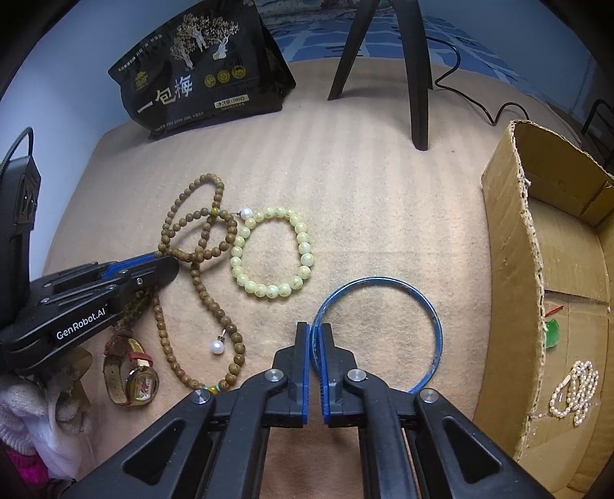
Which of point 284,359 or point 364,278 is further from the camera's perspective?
point 364,278

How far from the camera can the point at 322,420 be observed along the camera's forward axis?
107 millimetres

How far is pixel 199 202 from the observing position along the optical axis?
0.607ft

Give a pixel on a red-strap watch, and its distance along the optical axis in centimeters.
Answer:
(134, 374), 11.7 centimeters

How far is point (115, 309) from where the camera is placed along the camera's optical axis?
0.104m

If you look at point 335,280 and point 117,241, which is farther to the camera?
point 117,241

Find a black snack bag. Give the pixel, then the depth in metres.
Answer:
[203, 77], 0.186 metres

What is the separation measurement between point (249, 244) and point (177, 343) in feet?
0.287

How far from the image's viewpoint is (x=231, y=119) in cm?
23.1

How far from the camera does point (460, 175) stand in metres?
0.147

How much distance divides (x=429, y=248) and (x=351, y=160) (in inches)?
3.58

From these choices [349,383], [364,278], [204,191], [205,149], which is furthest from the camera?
[205,149]

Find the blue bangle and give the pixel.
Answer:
(435, 326)

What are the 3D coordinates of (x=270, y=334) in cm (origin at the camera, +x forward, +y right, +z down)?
(13.2, -2.2, 3.9)

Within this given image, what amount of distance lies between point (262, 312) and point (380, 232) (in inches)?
3.41

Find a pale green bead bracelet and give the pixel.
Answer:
(302,250)

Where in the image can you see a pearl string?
(576, 388)

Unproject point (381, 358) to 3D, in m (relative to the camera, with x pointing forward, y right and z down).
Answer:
(0.114, 0.038, 0.048)

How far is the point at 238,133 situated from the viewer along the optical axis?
21.4 cm

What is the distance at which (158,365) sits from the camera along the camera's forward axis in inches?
5.39

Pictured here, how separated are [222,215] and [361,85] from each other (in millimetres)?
224

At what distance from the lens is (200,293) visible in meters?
0.148

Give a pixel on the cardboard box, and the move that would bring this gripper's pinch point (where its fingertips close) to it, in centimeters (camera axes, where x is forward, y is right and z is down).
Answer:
(510, 268), offset (-4.8, 9.4, -3.6)
